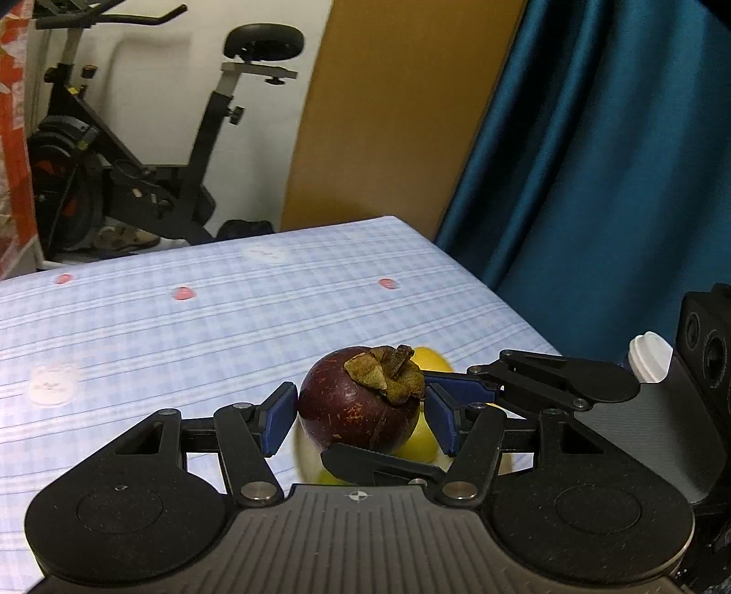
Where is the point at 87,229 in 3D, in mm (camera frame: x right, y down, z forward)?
(-930, -269, 875)

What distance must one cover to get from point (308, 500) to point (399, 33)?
1.998 feet

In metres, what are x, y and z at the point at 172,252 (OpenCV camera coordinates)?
(-0.251, -0.074, 0.407)

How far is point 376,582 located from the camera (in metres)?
0.037

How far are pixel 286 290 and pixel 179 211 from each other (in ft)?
2.436

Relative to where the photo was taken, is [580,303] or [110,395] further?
[580,303]

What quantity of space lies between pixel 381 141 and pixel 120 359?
0.522m

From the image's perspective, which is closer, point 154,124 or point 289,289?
point 289,289

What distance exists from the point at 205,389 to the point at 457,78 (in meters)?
0.597

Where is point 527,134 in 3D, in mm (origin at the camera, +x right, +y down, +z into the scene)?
(312, -321, 518)

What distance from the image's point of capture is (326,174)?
59.1cm

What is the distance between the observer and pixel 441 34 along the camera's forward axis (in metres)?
0.423

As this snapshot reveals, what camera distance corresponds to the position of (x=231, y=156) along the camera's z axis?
43.27 inches

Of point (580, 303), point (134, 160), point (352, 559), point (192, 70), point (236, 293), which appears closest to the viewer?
point (352, 559)

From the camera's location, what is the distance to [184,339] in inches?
12.19

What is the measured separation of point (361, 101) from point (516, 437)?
1.860ft

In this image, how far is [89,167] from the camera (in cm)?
74.2

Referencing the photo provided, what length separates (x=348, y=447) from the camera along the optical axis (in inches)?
4.48

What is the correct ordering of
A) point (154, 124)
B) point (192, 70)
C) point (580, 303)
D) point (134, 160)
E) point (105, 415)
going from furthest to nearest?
1. point (154, 124)
2. point (192, 70)
3. point (134, 160)
4. point (580, 303)
5. point (105, 415)

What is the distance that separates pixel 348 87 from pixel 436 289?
36.5 cm

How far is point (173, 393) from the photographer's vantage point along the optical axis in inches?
10.35

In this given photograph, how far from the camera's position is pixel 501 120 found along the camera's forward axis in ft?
1.723
